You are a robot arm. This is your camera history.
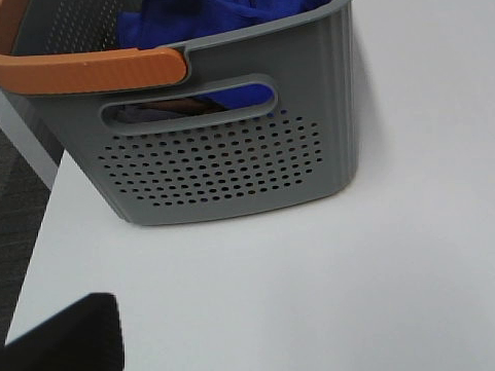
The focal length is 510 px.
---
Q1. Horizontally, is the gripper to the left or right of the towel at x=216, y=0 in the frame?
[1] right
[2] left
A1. 1

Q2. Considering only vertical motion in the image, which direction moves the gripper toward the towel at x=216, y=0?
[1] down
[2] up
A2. 2

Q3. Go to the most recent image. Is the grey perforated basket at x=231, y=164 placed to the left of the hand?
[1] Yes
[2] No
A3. 1

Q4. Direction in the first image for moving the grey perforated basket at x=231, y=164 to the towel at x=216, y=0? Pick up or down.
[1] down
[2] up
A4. 2

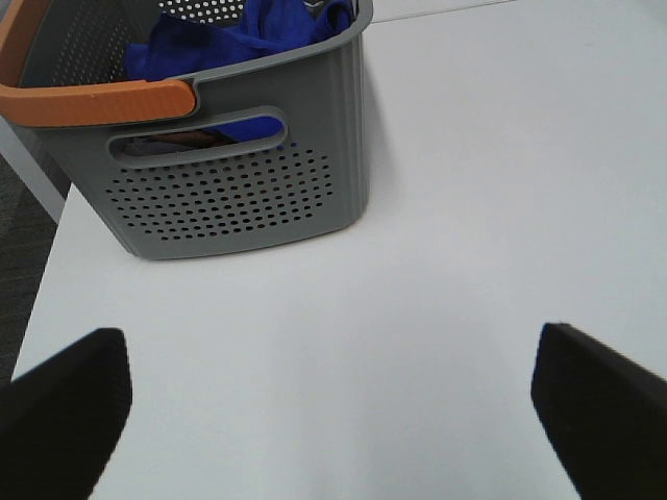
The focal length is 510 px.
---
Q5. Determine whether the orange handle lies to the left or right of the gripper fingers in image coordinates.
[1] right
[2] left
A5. 2

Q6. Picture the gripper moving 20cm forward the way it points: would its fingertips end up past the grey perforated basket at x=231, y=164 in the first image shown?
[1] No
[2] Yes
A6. 1

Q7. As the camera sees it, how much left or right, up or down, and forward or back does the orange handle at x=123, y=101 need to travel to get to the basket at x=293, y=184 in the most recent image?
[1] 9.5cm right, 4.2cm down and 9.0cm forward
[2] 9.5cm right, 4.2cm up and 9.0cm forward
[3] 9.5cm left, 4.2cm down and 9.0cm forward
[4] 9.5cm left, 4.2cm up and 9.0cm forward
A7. 1

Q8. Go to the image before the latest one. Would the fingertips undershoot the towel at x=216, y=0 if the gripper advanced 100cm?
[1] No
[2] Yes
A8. 1

